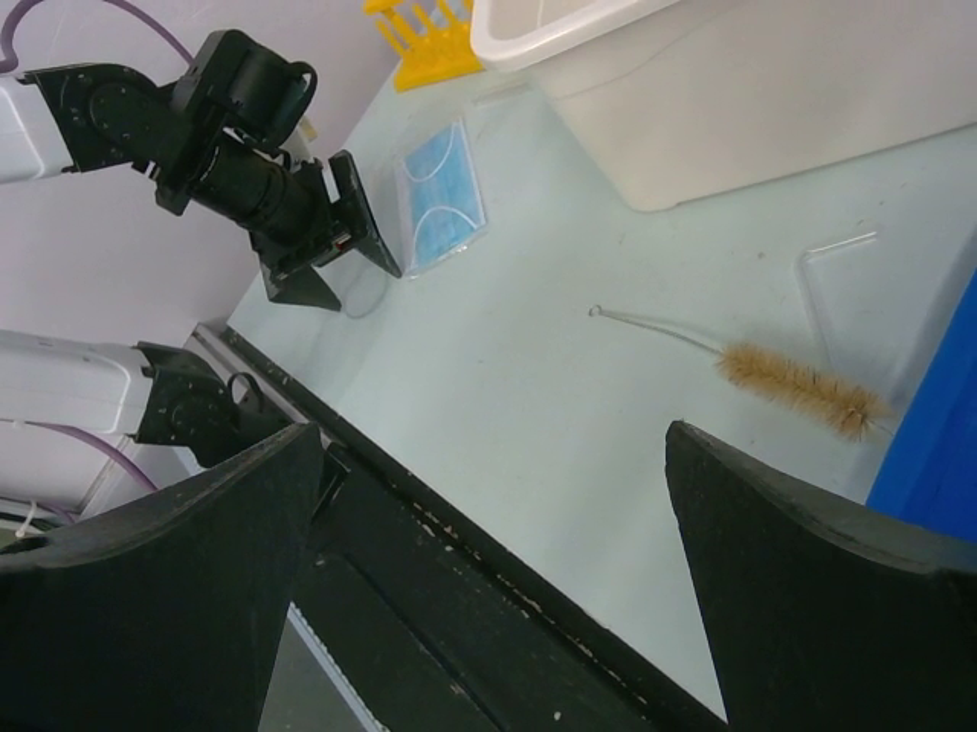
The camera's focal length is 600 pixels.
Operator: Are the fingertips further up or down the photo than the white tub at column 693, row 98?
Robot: down
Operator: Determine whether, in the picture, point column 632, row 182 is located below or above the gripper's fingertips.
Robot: above
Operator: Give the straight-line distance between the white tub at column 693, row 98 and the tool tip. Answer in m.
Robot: 0.276 m
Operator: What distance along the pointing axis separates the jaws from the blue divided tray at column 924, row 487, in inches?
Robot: 1.1 in
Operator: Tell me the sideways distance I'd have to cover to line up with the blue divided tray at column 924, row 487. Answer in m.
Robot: 0.167 m to the right
